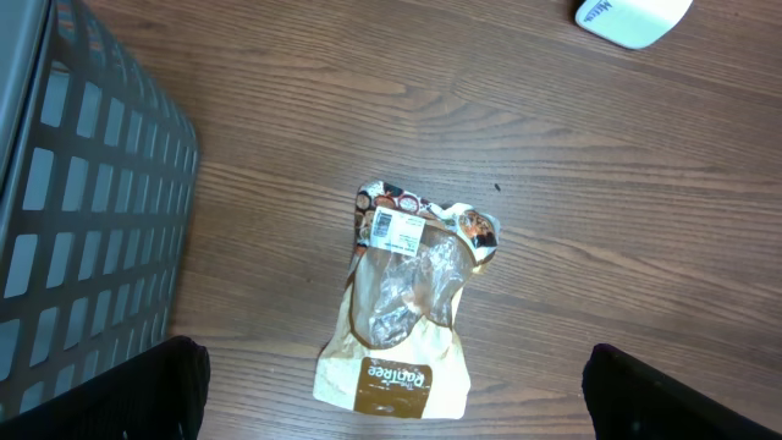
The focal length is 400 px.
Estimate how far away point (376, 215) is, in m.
0.39
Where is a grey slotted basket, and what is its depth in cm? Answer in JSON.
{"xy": [99, 146], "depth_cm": 20.6}
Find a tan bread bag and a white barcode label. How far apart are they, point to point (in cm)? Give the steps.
Tan bread bag: at (392, 370), depth ≈ 37.4 cm
White barcode label: at (397, 226), depth ≈ 37.9 cm
Difference across the image ≈ 13.6 cm
Depth difference = 37.9 − 37.4 = 0.5 cm
Distance = √(difference across the image² + depth difference²) = √(13.6² + 0.5²) = 13.6 cm
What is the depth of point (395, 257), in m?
0.38
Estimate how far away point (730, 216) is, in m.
0.44
